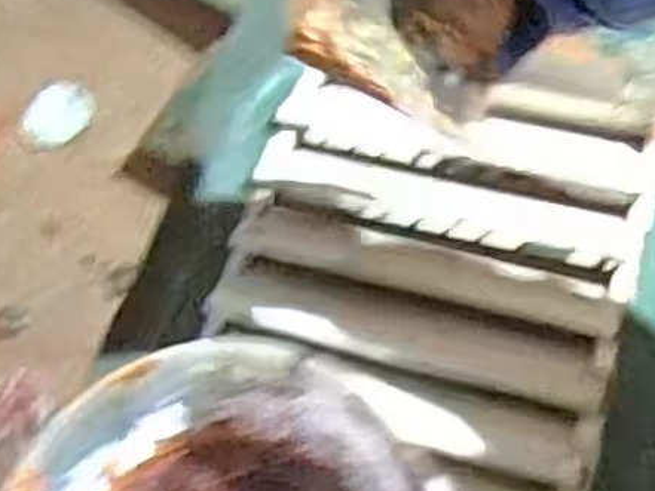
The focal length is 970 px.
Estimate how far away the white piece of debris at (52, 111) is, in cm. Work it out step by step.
Edges: (21, 116), (93, 116)
Actual size ≈ 10.6 cm
Apparent size = 93 − 21 = 72 px
Depth = focal length × actual size ÷ apparent size = 970 × 10.6 ÷ 72 = 142.8 cm
